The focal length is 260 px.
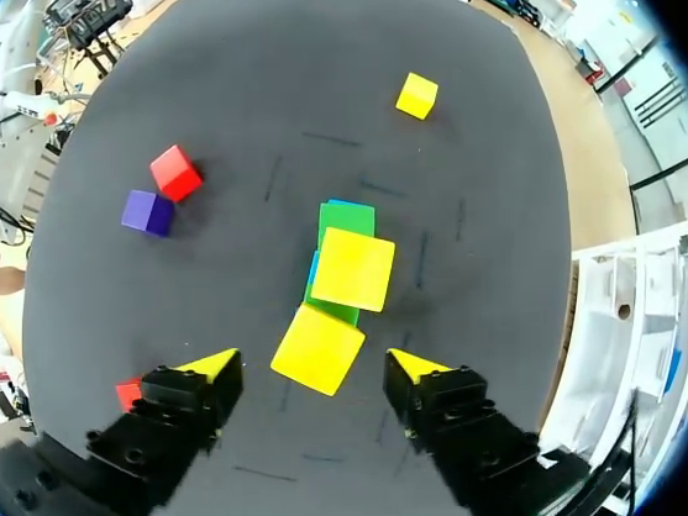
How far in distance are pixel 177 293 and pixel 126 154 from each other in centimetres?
16.3

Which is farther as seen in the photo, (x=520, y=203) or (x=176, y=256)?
(x=520, y=203)

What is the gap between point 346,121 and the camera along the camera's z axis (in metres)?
0.213

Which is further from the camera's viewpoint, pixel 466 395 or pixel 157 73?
pixel 157 73

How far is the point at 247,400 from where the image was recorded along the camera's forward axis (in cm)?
17.2

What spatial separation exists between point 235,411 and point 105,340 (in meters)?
0.145

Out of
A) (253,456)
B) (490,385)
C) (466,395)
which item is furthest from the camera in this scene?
(490,385)

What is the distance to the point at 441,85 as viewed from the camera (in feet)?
0.774

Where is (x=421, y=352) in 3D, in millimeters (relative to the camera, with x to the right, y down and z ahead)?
(63, 75, 194)

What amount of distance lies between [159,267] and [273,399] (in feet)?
0.464

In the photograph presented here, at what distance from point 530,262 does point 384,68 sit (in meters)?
0.255

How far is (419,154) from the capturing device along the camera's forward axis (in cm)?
21.7

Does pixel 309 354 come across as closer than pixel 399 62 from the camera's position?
Yes

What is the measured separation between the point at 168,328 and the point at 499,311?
0.942 ft

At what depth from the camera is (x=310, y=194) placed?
0.654 ft

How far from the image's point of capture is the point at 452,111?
231 mm

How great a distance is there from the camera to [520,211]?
224 millimetres

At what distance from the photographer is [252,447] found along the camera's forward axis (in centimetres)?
16.6

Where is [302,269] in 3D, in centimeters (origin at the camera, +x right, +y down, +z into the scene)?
(-3.1, 0.9, 19.1)

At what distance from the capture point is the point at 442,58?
0.246m

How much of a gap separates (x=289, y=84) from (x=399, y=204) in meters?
0.160

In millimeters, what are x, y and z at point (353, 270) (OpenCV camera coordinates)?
(4, 5, 105)

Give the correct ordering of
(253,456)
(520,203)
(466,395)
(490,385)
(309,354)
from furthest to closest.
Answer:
(520,203) → (490,385) → (253,456) → (309,354) → (466,395)
